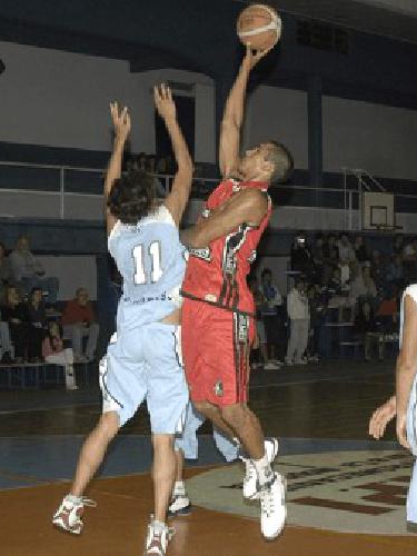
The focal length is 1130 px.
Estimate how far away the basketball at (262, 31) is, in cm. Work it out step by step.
Opposite edges: (259, 3), (259, 52)
True span ≈ 27.4 cm
Span in pixels = 52 − 3 = 49 px
Distance from the camera = focal length × true span ÷ span in pixels = 1130 × 27.4 ÷ 49 = 631.9 cm
